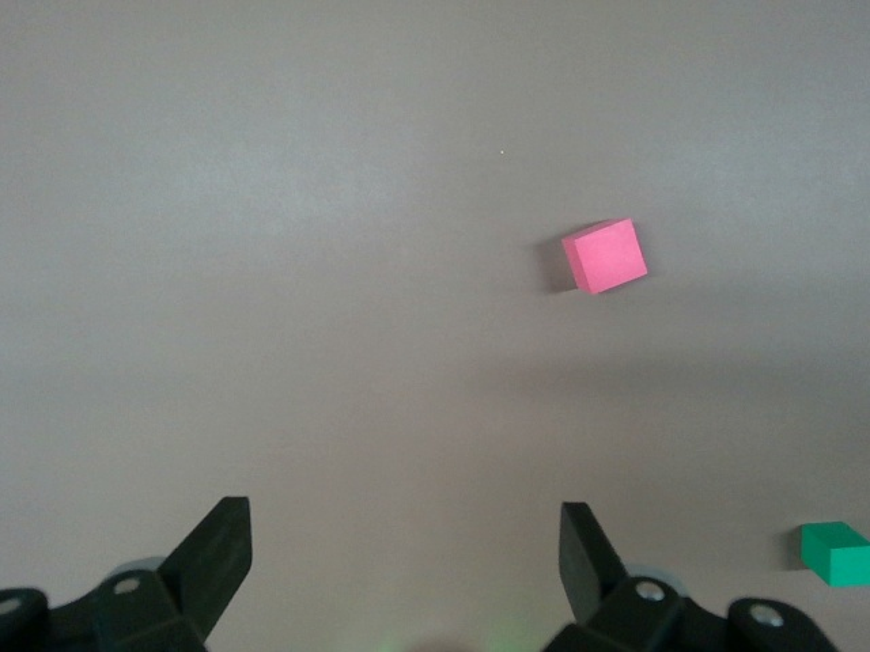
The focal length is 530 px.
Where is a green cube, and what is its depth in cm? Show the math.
Position in the image: (836, 552)
Endpoints: (833, 522), (833, 587)
Span in the image = 587 − 522 = 65 px
Physical span ≈ 7.4 cm
Distance = focal length × physical span ÷ span in the image = 530 × 7.4 ÷ 65 = 60.3 cm
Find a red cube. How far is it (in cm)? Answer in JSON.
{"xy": [605, 254], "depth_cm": 52.2}
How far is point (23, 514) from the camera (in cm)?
65.8
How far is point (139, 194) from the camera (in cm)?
58.0
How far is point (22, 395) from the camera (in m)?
0.63
